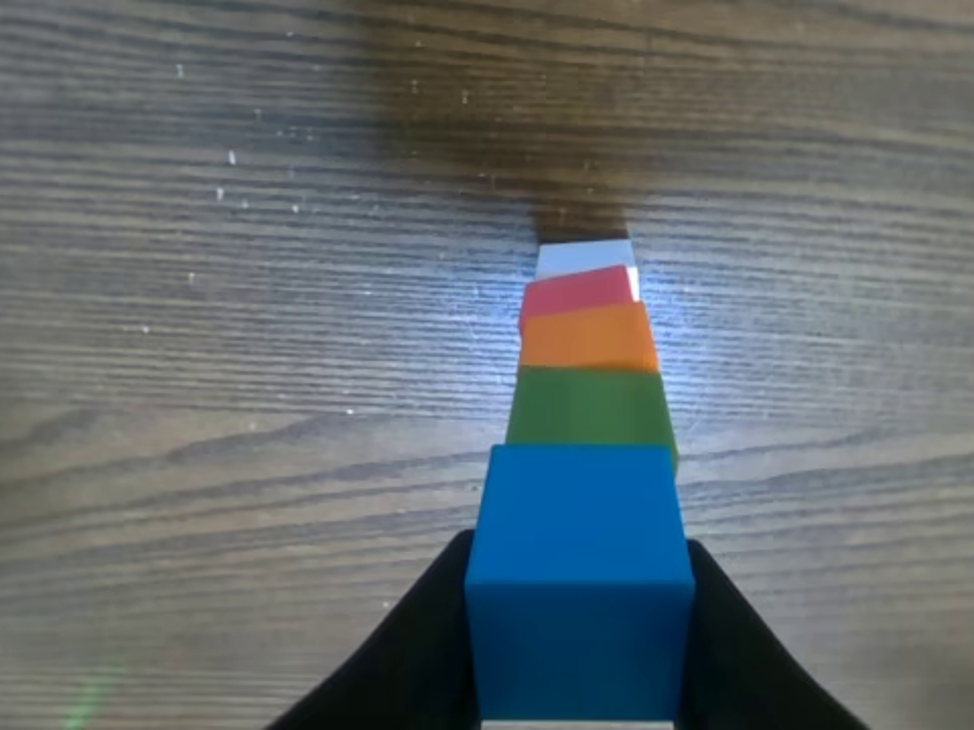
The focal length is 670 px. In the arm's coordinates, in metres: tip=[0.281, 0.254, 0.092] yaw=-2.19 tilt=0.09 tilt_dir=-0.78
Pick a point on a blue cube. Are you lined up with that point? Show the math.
Blue cube: at (581, 585)
Where the gripper would land: (577, 575)
Offset right in the image: about 0.000 m
Offset up in the image: about 0.014 m
Image right, in the arm's axes = (cos(yaw), sin(yaw)) = (cos(-2.19), sin(-2.19)) = (-0.580, -0.814)
Image up, in the arm's axes = (-sin(yaw), cos(yaw)) = (0.814, -0.580)
Move = offset right * image right + offset up * image up = 0.000 * (-0.580, -0.814) + 0.014 * (0.814, -0.580) = (0.011, -0.008) m
Goal = tip + move = (0.281, 0.254) + (0.011, -0.008) = (0.292, 0.246) m
Length of the move = sqrt(0.011^2 + (-0.008)^2) = 0.014 m
Lined up (within 0.02 m)? 0.014 < 0.02, so yes
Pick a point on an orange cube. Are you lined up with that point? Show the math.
Orange cube: at (599, 337)
Where the gripper would land: (577, 575)
Offset right in the image: about 0.004 m
Offset up in the image: about 0.022 m
Image right, in the arm's axes = (cos(yaw), sin(yaw)) = (cos(-2.19), sin(-2.19)) = (-0.580, -0.814)
Image up, in the arm's axes = (-sin(yaw), cos(yaw)) = (0.814, -0.580)
Move = offset right * image right + offset up * image up = 0.004 * (-0.580, -0.814) + 0.022 * (0.814, -0.580) = (0.016, -0.016) m
Goal = tip + move = (0.281, 0.254) + (0.016, -0.016) = (0.297, 0.238) m
Length of the move = sqrt(0.016^2 + (-0.016)^2) = 0.023 m
Lined up (within 0.02 m)? 0.023 >= 0.02, so no
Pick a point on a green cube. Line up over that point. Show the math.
Green cube: at (581, 406)
Where the gripper would land: (577, 575)
Offset right in the image: about 0.000 m
Offset up in the image: about 0.019 m
Image right, in the arm's axes = (cos(yaw), sin(yaw)) = (cos(-2.19), sin(-2.19)) = (-0.580, -0.814)
Image up, in the arm's axes = (-sin(yaw), cos(yaw)) = (0.814, -0.580)
Move = offset right * image right + offset up * image up = 0.000 * (-0.580, -0.814) + 0.019 * (0.814, -0.580) = (0.015, -0.011) m
Goal = tip + move = (0.281, 0.254) + (0.015, -0.011) = (0.296, 0.243) m
Length of the move = sqrt(0.015^2 + (-0.011)^2) = 0.019 m
Already lined up (within 0.02 m)? 0.019 < 0.02, so yes
